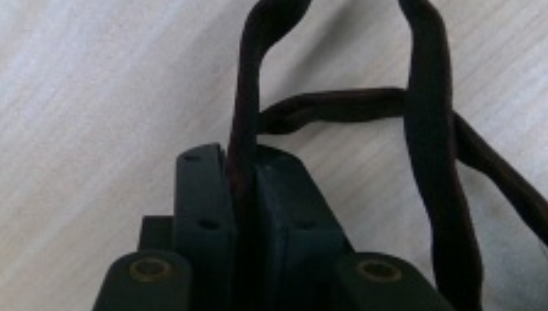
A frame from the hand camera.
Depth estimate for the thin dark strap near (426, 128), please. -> 4 inches.
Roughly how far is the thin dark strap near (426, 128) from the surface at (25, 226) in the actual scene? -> 4 inches.
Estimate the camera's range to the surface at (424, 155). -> 4 inches.
